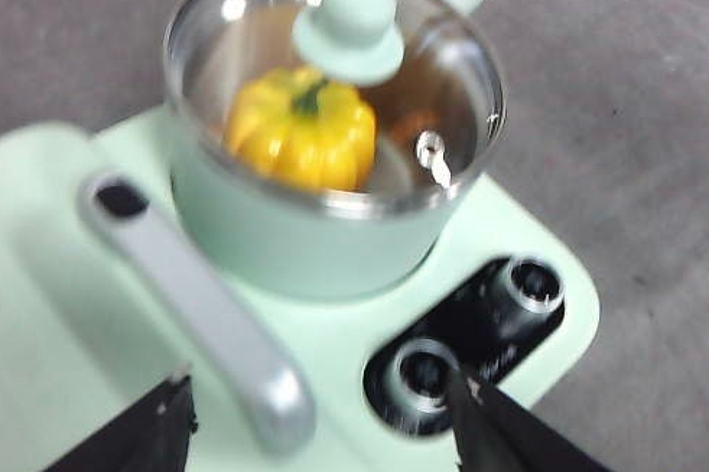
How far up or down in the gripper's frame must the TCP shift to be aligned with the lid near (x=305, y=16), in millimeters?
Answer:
59mm up.
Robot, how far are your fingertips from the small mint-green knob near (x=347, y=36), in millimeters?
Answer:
196mm.
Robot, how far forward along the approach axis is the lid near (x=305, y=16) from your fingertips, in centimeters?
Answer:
20.8cm.
